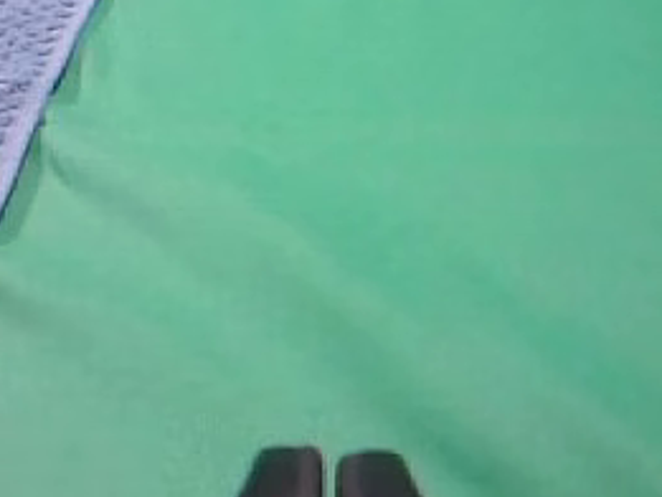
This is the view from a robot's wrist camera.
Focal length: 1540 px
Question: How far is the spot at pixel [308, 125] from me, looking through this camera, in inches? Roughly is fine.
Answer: Depth: 18 inches.

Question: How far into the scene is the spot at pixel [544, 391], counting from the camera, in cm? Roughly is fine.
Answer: Looks like 35 centimetres.

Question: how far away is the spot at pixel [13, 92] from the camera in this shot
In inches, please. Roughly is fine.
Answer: 18 inches from the camera.

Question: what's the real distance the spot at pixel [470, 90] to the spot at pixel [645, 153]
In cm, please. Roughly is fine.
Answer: About 6 centimetres apart.

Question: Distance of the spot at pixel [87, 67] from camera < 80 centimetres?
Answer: yes

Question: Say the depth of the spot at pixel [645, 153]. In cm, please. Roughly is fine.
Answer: That's 44 centimetres.

